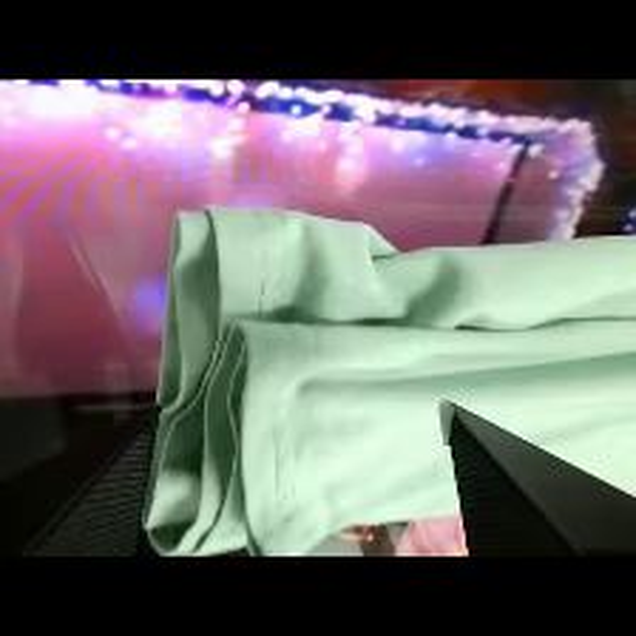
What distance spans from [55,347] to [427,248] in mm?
123

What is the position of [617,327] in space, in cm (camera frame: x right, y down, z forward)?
(11.7, 0.0, 24.9)

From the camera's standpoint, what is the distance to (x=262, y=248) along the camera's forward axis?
0.608 feet

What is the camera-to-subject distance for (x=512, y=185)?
0.232 metres

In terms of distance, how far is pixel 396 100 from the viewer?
0.663 ft

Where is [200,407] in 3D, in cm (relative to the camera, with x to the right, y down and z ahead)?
(-2.8, 2.3, 20.1)

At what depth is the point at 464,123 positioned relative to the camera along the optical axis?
21.3cm

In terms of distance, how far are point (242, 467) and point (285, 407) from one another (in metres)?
0.020

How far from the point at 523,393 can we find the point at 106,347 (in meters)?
0.143

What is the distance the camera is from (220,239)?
180 mm

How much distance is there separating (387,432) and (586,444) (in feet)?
0.342

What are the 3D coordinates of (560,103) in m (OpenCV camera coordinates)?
(0.085, -0.073, 0.219)

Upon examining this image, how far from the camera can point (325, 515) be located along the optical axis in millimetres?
215

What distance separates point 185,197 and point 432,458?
118 mm

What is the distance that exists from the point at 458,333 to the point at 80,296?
11.7 centimetres

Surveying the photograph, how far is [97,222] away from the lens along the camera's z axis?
199mm

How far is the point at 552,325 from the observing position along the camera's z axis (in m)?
0.233

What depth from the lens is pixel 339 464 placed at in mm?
211
